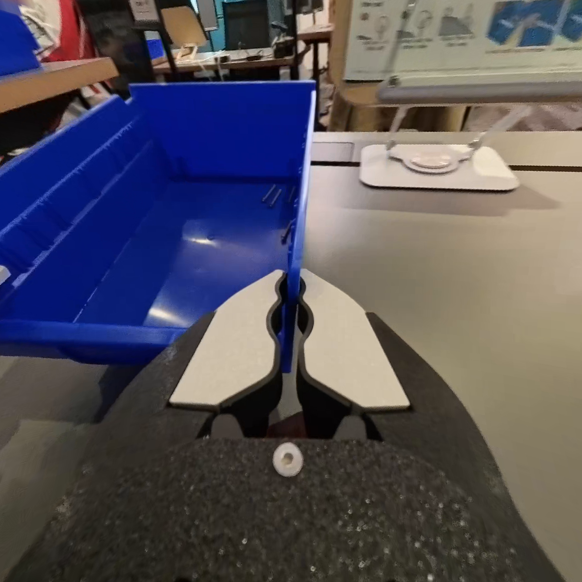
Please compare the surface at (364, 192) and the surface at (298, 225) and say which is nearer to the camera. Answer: surface at (298, 225)
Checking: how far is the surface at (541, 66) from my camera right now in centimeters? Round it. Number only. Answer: 25
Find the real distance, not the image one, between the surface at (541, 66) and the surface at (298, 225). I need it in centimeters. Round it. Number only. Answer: 35
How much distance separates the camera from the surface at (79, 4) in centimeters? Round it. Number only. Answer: 101
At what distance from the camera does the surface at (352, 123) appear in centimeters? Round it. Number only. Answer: 136
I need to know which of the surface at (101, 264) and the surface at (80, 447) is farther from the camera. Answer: surface at (101, 264)
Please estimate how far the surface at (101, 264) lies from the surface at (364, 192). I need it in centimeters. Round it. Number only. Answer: 35
